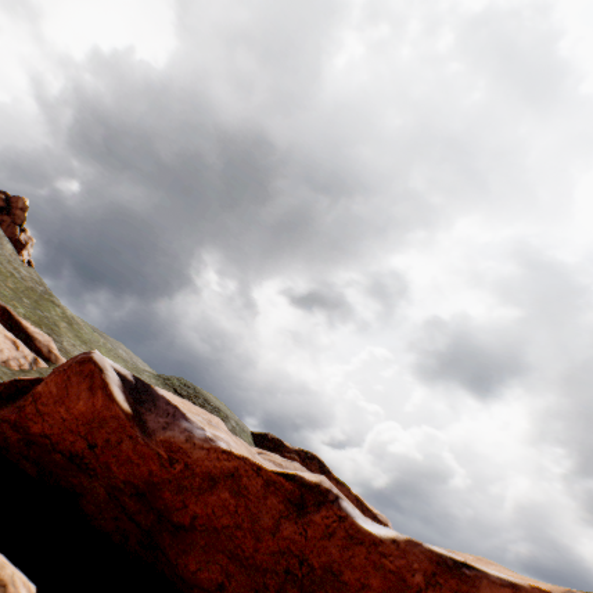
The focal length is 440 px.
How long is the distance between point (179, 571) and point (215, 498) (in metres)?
3.12

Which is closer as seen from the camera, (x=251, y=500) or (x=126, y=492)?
(x=251, y=500)

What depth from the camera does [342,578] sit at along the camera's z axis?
14.0m

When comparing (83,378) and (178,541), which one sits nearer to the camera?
(178,541)

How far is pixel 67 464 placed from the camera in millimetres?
16844

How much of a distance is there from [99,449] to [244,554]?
6.80m

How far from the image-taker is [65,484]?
666 inches

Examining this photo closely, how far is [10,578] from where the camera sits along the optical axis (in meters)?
9.04

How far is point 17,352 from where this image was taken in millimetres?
28041

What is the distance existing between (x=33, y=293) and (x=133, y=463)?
47159mm

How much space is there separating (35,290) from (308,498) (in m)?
54.0

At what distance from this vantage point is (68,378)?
17.2m

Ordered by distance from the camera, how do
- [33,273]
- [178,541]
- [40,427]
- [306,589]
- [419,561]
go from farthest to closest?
[33,273] → [40,427] → [178,541] → [306,589] → [419,561]

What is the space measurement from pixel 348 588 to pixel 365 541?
1527 mm

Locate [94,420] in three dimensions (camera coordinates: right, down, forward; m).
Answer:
(-8.02, 4.94, 16.65)

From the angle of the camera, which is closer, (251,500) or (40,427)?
(251,500)

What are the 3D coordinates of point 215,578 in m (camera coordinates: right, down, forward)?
(-2.94, 10.03, 15.34)

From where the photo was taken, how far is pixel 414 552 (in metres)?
13.5

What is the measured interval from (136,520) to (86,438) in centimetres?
372

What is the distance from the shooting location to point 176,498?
15.5 metres

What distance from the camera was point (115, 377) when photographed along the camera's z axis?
17.8 metres

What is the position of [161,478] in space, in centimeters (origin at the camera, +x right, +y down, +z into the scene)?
(-500, 670, 1566)

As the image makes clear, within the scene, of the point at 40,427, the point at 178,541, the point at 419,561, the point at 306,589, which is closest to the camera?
the point at 419,561
